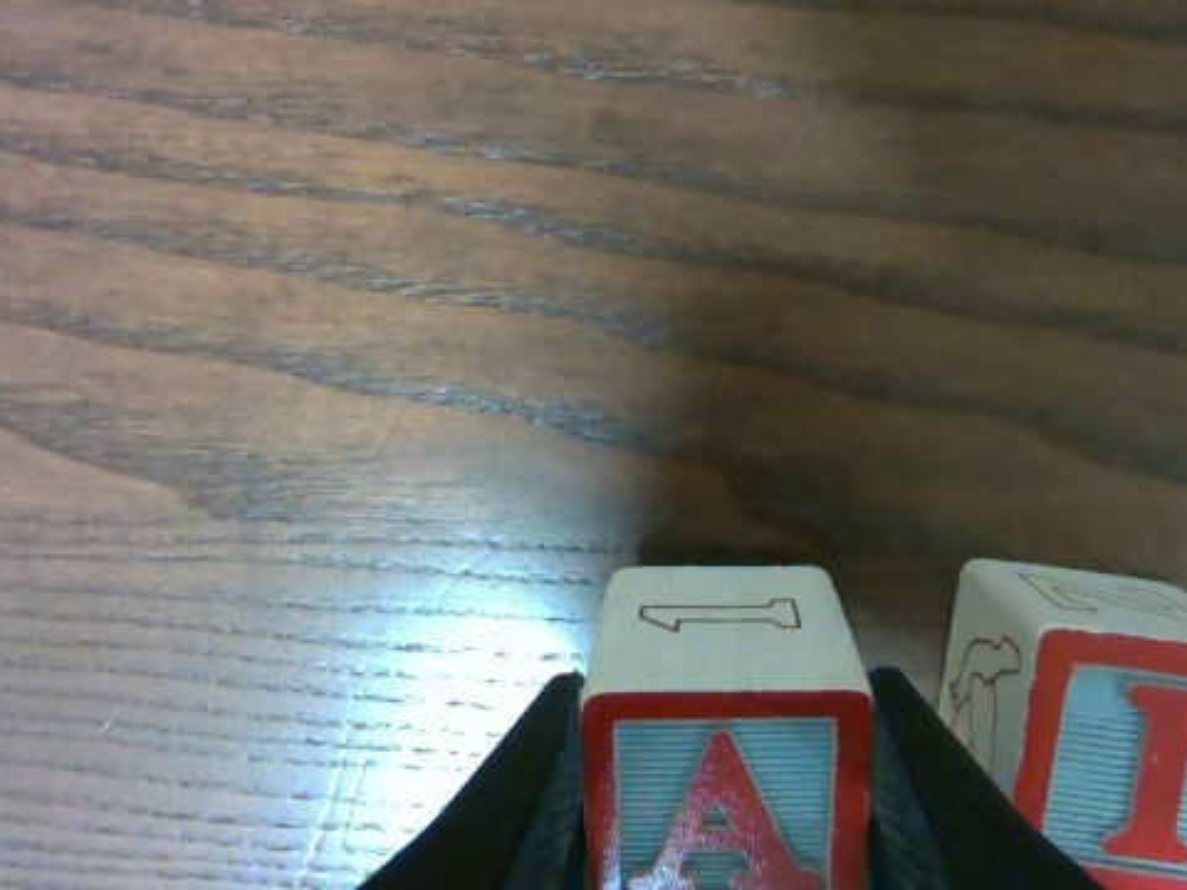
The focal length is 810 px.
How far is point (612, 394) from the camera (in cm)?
11.5
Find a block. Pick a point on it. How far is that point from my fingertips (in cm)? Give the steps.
Where the fingertips would meet: at (712, 735), depth ≈ 9.5 cm
Block: at (725, 705), depth ≈ 7.6 cm
Forward = object depth − fingertip depth = 7.6 − 9.5 = -1.9 cm
Right of the fingertips ≈ 0.1 cm
Down from the fingertips ≈ -1.0 cm
Distance = √(forward² + right² + down²) = √((-1.9)² + 0.1² + (-1.0)²) = 2.1 cm
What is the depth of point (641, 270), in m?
0.113
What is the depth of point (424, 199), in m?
0.113
